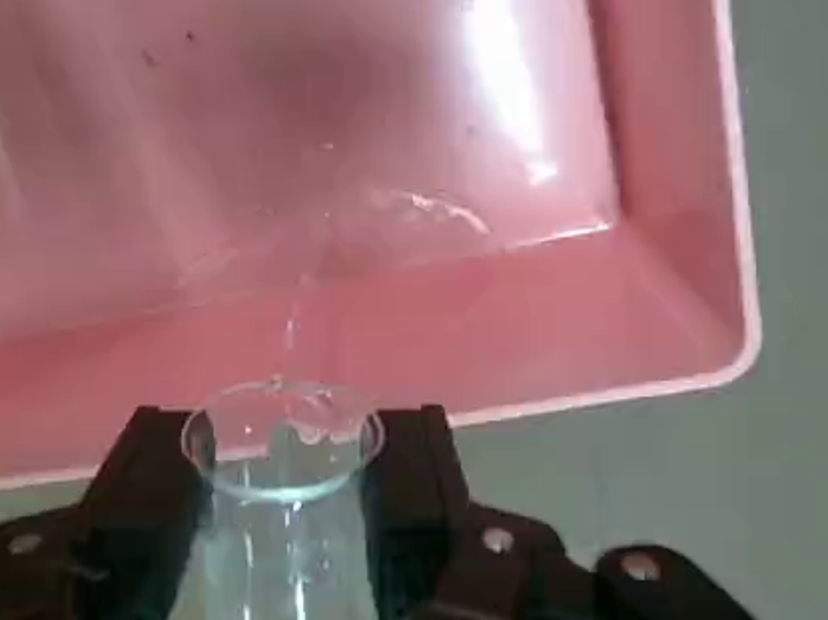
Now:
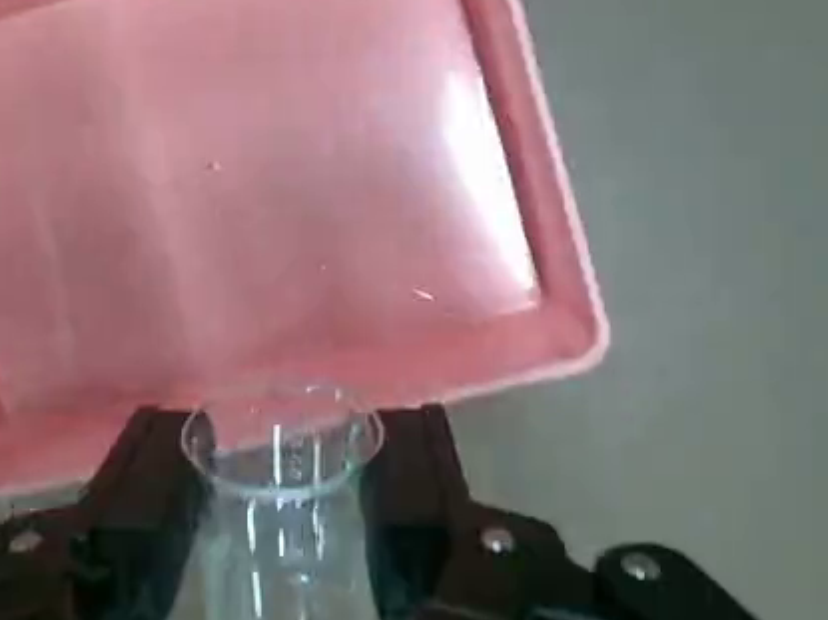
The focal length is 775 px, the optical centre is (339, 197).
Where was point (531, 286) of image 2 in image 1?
[606, 199]
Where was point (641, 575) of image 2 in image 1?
on the gripper
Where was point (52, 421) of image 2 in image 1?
[10, 342]
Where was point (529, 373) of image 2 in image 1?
[645, 387]
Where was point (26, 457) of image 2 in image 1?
out of view
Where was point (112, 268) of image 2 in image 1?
[67, 163]
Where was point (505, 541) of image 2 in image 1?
on the gripper
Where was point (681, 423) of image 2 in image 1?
[763, 361]
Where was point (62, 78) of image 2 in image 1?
out of view
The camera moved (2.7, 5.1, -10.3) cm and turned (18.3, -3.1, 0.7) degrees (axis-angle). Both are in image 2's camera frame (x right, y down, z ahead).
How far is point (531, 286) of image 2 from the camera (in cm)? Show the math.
Match in image 1: (606, 199)
Lens distortion: small
Without the rotation = (606, 199) rotated by (-18.3, 3.1, -0.7) degrees = (672, 455)
Parallax in y = 455 - 286 = 169 px
Pixels from centre = 455 - 197 = 258 px
Depth = (focal length × move down - pixels from centre × move ahead) / parallax = (775 × 5.1 - 258 × (-10.3)) / 169 = (3952.5 - (-2657.4)) / 169 = 6609.9 / 169 = 39.1 cm
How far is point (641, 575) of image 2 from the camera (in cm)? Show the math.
Match in image 1: it moves with the camera, so can't triangulate
Depth ≈ 9.3 cm
